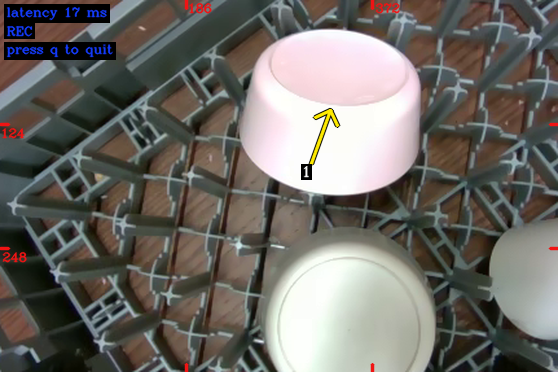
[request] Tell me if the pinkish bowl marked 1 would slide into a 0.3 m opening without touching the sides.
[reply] Yes.
